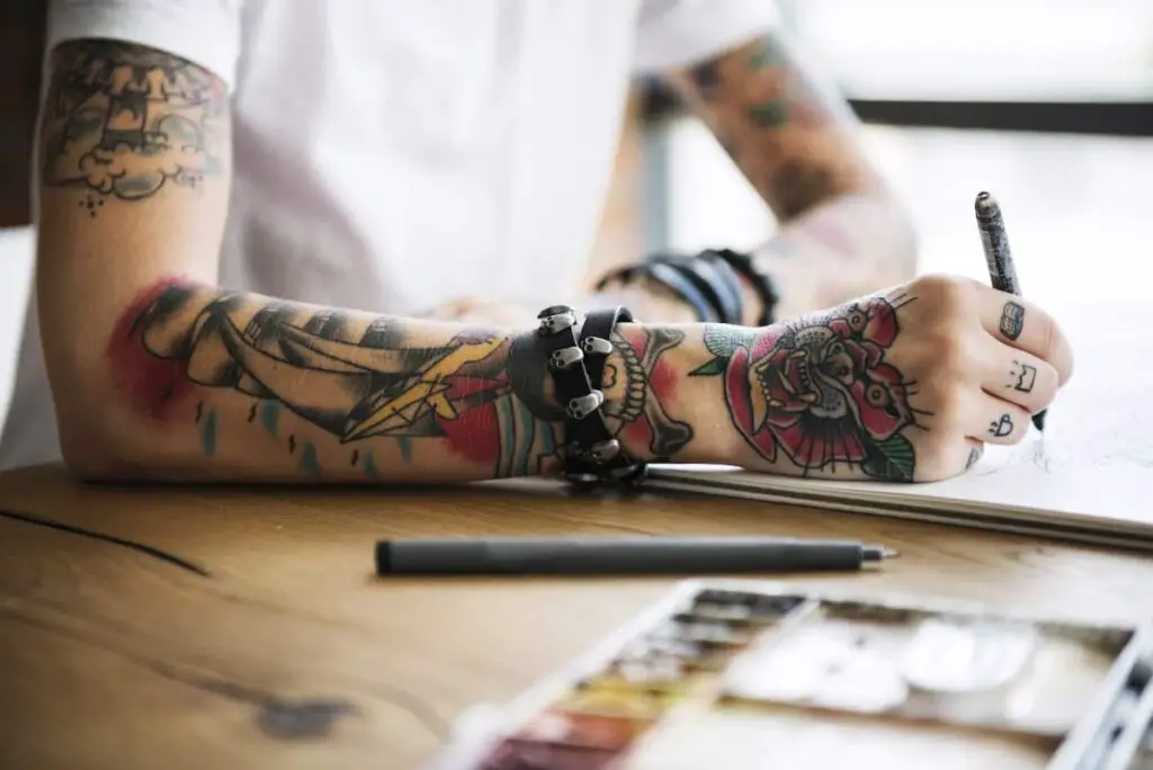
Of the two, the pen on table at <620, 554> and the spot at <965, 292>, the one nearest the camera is the pen on table at <620, 554>.
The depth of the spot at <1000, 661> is forty-three centimetres.
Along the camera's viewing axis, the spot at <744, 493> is fifty-seven centimetres out.
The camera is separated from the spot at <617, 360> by fifty-nine centimetres.
